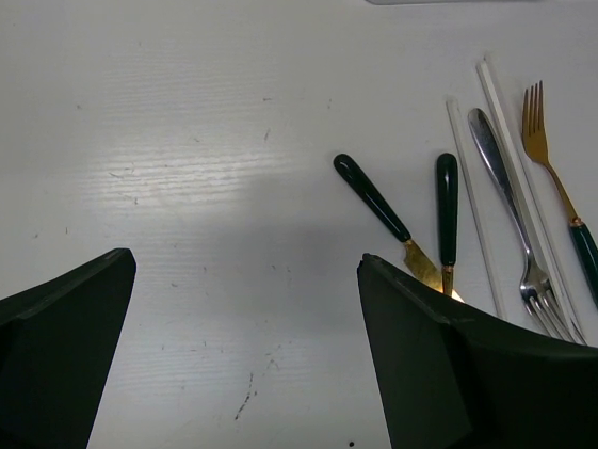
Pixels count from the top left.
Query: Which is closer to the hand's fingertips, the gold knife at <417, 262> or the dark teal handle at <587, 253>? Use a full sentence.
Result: Of the dark teal handle at <587, 253> and the gold knife at <417, 262>, the fingertips are closer to the gold knife.
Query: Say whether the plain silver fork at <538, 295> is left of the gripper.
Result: no
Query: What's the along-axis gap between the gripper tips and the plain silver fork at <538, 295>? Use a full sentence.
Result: Along where the gripper points, the separation between its tips and the plain silver fork at <538, 295> is 2.9 inches.
